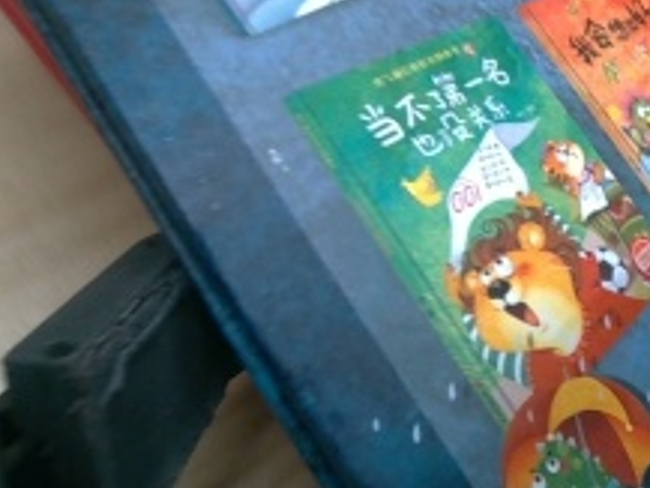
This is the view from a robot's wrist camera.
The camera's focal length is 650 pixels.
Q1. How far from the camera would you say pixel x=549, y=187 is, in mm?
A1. The estimated depth of pixel x=549, y=187 from the camera is 88 mm.

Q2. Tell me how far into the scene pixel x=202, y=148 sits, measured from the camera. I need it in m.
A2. The depth of pixel x=202, y=148 is 0.079 m.

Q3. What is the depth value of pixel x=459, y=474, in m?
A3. Looking through the camera, pixel x=459, y=474 is about 0.072 m away.

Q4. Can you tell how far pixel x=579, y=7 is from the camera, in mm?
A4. The camera sees pixel x=579, y=7 at a depth of 104 mm.

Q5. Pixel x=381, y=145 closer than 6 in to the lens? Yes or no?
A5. Yes

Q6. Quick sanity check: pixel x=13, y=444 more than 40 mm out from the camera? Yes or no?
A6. Yes

